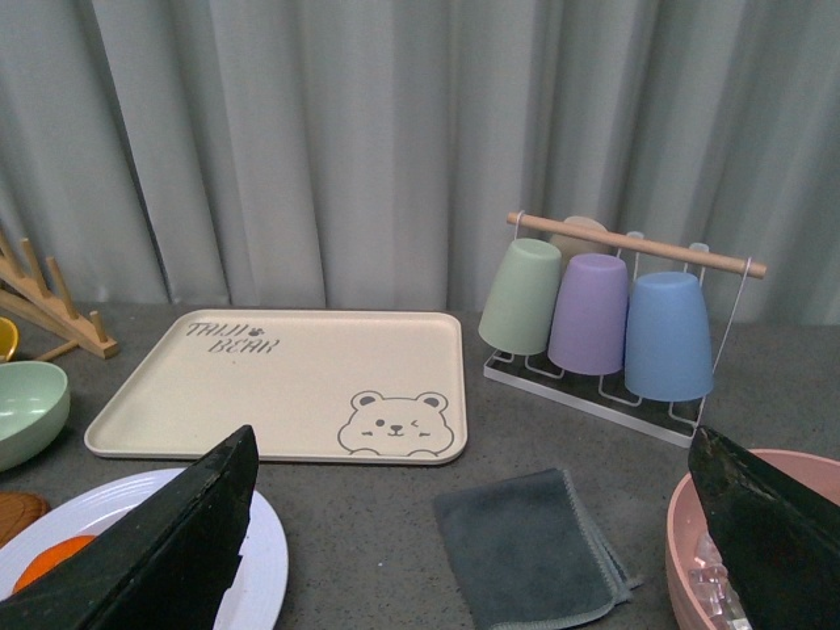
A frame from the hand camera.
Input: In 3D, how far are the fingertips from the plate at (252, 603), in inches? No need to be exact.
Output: approximately 13 inches
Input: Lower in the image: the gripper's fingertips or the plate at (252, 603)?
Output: the plate at (252, 603)
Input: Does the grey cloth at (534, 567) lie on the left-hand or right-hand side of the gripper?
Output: right
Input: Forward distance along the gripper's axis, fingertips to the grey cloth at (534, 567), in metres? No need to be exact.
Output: approximately 0.17 metres
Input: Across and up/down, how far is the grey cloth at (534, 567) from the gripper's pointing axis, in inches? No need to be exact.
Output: 3 inches to the right, 11 inches down
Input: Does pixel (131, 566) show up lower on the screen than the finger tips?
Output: yes
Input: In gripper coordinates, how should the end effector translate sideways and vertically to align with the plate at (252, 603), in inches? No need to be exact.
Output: 5 inches to the left, 11 inches down
